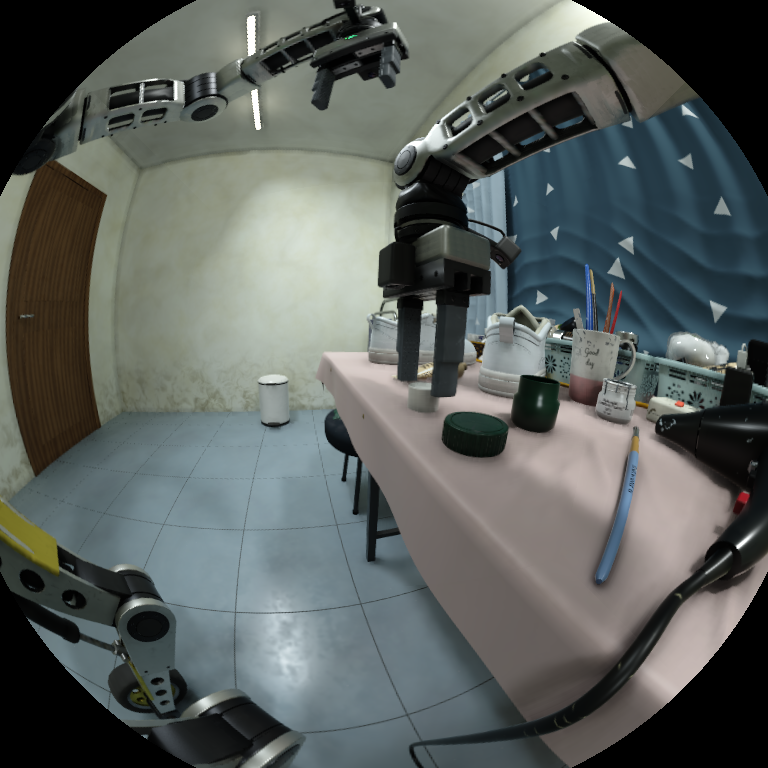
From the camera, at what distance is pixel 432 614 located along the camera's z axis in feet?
1.803

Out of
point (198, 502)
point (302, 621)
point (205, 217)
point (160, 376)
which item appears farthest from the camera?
point (160, 376)

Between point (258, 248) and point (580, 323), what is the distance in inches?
92.88

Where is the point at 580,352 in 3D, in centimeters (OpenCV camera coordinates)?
(26.5, -4.2, 27.5)

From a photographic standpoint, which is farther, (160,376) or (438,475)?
(160,376)

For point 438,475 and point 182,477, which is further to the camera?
point 182,477

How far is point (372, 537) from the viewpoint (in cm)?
74.2

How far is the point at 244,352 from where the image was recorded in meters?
2.034

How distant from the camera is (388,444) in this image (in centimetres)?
19.5

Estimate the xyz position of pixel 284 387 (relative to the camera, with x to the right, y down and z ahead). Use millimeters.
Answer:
(-768, 27, 1889)

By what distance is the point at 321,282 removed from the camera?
2115 mm

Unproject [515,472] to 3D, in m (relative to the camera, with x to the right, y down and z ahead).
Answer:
(0.075, 0.051, 0.129)

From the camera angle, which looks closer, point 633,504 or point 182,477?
point 633,504

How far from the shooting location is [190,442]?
1.430 m

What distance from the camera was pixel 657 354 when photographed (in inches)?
13.42

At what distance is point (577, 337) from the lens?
27.9cm

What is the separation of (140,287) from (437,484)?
2862mm

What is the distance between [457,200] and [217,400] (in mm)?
2467

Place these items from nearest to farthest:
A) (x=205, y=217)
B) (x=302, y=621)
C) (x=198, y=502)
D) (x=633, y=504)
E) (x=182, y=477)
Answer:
(x=633, y=504) < (x=302, y=621) < (x=198, y=502) < (x=182, y=477) < (x=205, y=217)

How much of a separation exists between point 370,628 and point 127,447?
1918 mm

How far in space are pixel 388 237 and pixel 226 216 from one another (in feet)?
5.105

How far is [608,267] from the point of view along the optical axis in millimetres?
467

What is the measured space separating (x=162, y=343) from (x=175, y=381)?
15.00 inches
